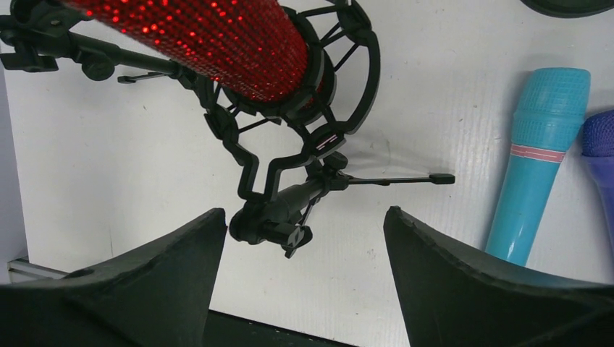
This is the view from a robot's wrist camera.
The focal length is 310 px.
[INFO] camera-to-point at <434, 240> distance: 100 mm
[INFO] nearer of the point at <267, 225> and the point at <458, 326>: the point at <458, 326>
[INFO] the point at <497, 225> camera range: 274 mm
[INFO] viewer distance to the point at <77, 108>: 458 mm
[INFO] the point at <575, 174> depth: 267 mm
